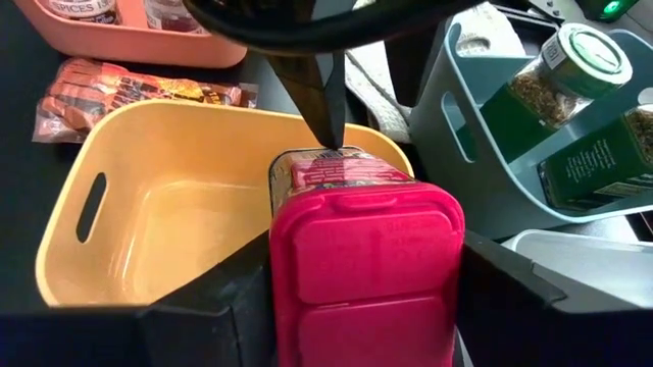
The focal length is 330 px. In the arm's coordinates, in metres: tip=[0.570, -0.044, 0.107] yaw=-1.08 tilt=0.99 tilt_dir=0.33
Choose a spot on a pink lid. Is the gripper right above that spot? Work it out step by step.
Pink lid: pixel (363, 254)
Spot straight below the gripper: (359, 240)
Error right in the image ≈ -0.009 m
Error up in the image ≈ -0.018 m
Image right, in the arm's axes = (cos(yaw), sin(yaw)) = (cos(-1.08), sin(-1.08)) = (0.471, -0.882)
Image up, in the arm's axes = (-sin(yaw), cos(yaw)) = (0.882, 0.471)
Move = error right × image right + error up × image up = -0.009 × (0.471, -0.882) + (-0.018) × (0.882, 0.471) = (-0.020, -0.001) m
New position = tip + move = (0.570, -0.044) + (-0.020, -0.001) = (0.550, -0.045) m
Length of the move = √((-0.020)² + (-0.001)²) = 0.02002 m
Lined up (within 0.02 m)? 0.02002 ≥ 0.02, so no
